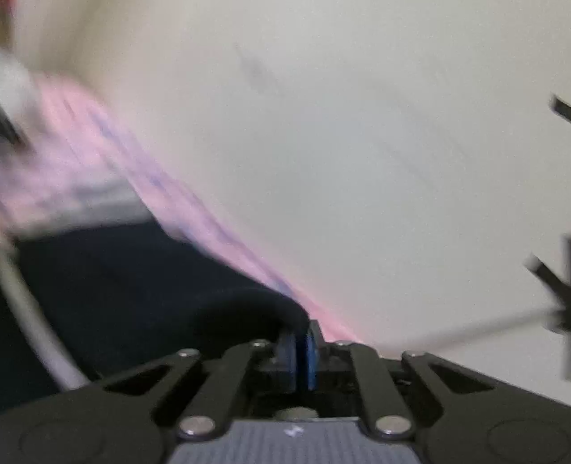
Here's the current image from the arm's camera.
Input: Which is closer: pixel (193, 173), pixel (344, 278)? Reply in plain English.
Output: Looks like pixel (344, 278).
Input: From where this photo was taken, how far away is pixel (209, 230)? Give it in cm. Roughly is fine. Reply in plain English.
Output: About 41 cm from the camera.
Input: Taking depth into account, what's the distance between pixel (344, 278) and pixel (371, 251)? Give it in cm. Roughly is fine. Reply in plain English.
Output: About 5 cm.
Input: What's the z-distance of pixel (533, 17) from the camera? Give it in cm. Roughly is fine. Reply in plain English.
Output: Roughly 23 cm.
Input: Any idea how far pixel (209, 230) is from pixel (189, 32)? Give it in cm. Roughly is fine. Reply in plain English.
Output: Roughly 30 cm in a straight line.
